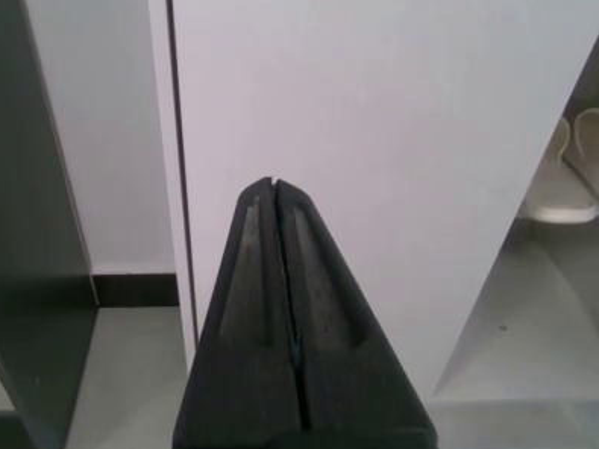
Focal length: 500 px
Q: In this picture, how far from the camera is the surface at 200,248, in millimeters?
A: 364 mm.
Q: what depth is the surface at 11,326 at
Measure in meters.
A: 0.456 m.
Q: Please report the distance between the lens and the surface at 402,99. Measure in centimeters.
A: 30.9 cm.
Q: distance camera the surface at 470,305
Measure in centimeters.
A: 44.7 cm.
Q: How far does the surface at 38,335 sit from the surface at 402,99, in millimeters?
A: 451 mm.
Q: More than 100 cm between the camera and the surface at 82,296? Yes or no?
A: No.
